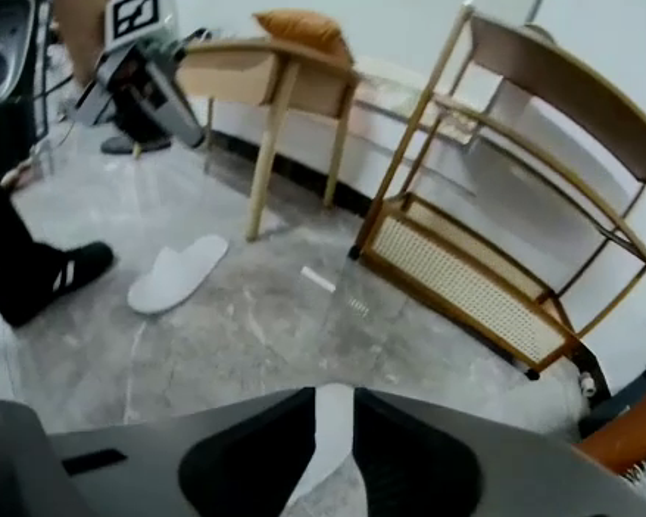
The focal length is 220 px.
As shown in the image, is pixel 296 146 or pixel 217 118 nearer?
pixel 296 146

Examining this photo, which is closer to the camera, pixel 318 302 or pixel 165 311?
pixel 165 311

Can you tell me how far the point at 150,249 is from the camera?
44.8cm

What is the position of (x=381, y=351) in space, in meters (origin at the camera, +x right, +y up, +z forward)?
(0.115, -0.180, 0.398)

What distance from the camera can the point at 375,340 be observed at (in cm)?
41.6

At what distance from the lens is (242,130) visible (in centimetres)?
103.8

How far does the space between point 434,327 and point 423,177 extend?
1.644ft

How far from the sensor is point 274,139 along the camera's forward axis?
474mm

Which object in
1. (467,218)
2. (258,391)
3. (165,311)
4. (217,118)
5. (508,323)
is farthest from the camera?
(217,118)

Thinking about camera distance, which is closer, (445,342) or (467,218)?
(445,342)

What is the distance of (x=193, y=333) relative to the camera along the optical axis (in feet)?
1.076

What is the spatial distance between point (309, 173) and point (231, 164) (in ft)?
1.326

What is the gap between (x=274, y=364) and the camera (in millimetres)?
325

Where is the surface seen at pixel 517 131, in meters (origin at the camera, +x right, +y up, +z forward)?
(0.565, 0.397, 0.486)

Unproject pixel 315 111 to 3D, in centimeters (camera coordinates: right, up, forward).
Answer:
(-2.4, 41.2, 57.0)

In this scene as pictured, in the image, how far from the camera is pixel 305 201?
866 millimetres

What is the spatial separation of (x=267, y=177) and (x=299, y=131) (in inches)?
19.48

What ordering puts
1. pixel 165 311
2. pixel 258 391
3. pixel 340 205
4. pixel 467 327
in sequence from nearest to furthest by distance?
pixel 258 391 < pixel 165 311 < pixel 467 327 < pixel 340 205

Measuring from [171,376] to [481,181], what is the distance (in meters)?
0.904

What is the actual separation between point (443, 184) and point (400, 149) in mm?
290

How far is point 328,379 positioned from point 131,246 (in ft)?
1.732

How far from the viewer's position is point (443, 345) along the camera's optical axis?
44.9cm

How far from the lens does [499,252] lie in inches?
24.36
